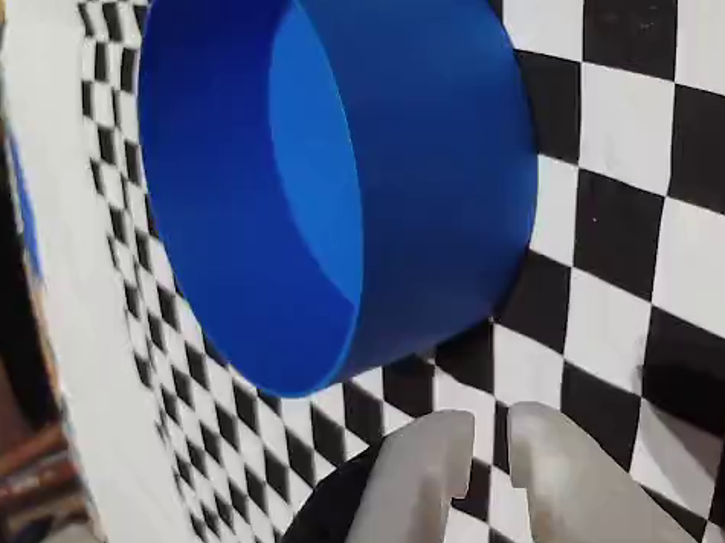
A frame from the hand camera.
Q1. How far does the camera sit from the surface at (104, 472)?
[A] 112.3 cm
[B] 61.6 cm
A1. B

Q2. How far does the camera sit from the surface at (657, 14)?
[A] 12.5 cm
[B] 6.3 cm
A2. A

Q3. How far does the camera sit from the surface at (614, 311)?
[A] 3.2 cm
[B] 15.2 cm
[C] 32.8 cm
[D] 7.0 cm
A3. B

Q4. How far does the camera sit from the surface at (377, 432)?
[A] 38.8 cm
[B] 23.5 cm
A4. B

Q5. How far does the camera sit from the surface at (246, 494)?
[A] 58.8 cm
[B] 34.9 cm
[C] 99.3 cm
[D] 167.5 cm
A5. B

Q6. How far does the camera sit from the surface at (342, 173)?
[A] 21.2 cm
[B] 13.8 cm
[C] 8.9 cm
A6. A

Q7. Where along the depth axis is the surface at (277, 25), counting from the camera?
[A] 37.4 cm
[B] 64.7 cm
[C] 12.5 cm
[D] 21.7 cm
A7. D

Q8. how far is the surface at (246, 494) from the surface at (277, 25) in real life
[A] 21.1 cm
[B] 5.5 cm
[C] 13.5 cm
[D] 8.6 cm
A8. A

